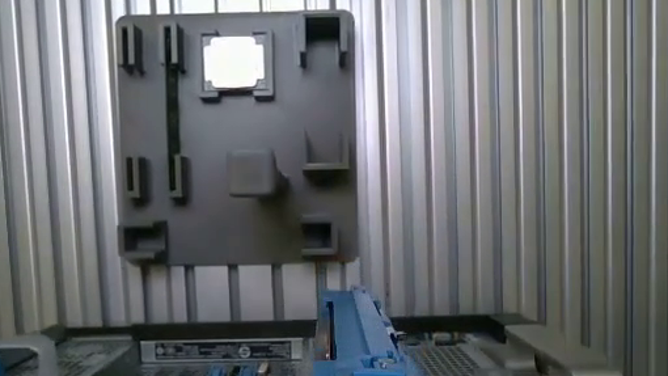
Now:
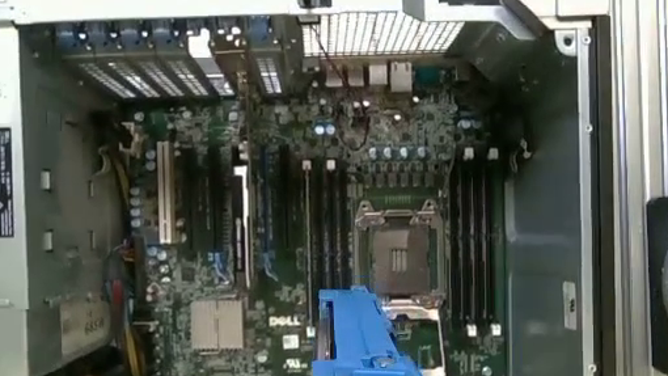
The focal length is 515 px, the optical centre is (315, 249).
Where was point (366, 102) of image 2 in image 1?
hidden
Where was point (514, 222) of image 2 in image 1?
out of view
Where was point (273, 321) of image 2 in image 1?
out of view
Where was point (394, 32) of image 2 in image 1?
out of view
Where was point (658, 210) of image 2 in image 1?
out of view
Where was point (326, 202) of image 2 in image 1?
out of view
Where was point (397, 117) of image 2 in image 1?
out of view
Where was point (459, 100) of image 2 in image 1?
hidden
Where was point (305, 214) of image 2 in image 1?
out of view
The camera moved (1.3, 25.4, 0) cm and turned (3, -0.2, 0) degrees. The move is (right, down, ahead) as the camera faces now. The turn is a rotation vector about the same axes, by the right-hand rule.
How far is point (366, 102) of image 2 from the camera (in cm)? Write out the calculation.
Same point in image 1: hidden, so can't triangulate
Depth ≈ 43.0 cm
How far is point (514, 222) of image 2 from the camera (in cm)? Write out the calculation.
Same point in image 1: out of view, so can't triangulate
Depth ≈ 43.6 cm
